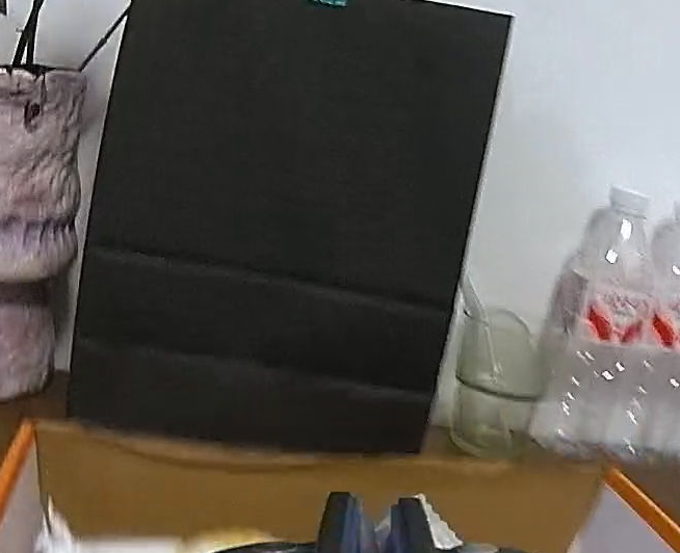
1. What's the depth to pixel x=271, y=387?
537 mm
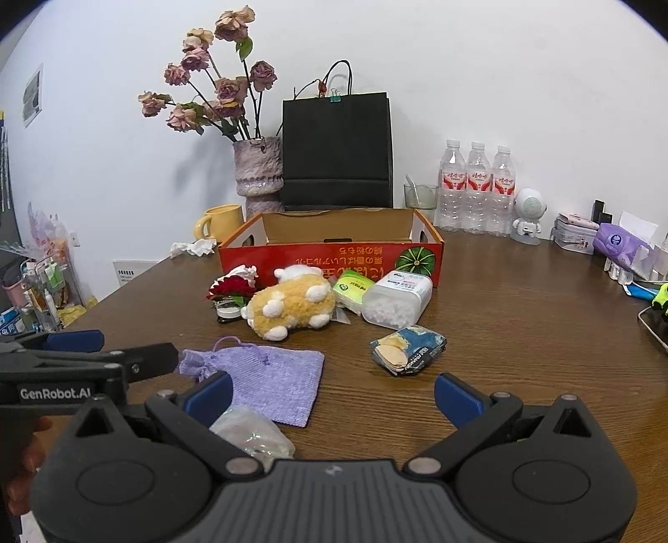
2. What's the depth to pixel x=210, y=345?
353 mm
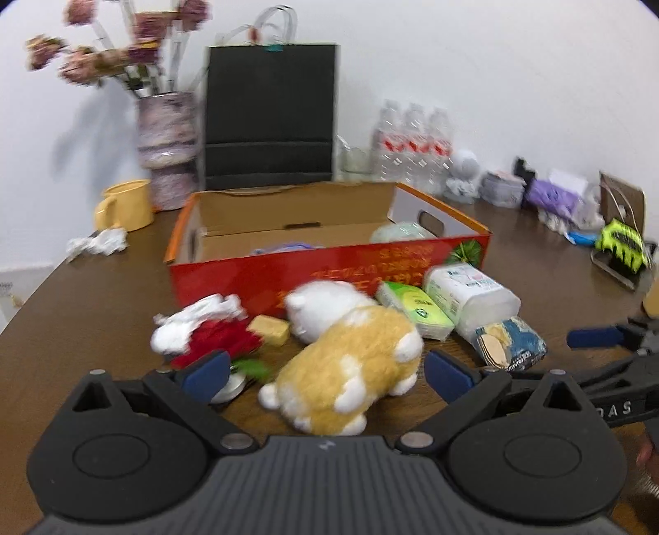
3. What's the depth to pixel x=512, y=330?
244 mm
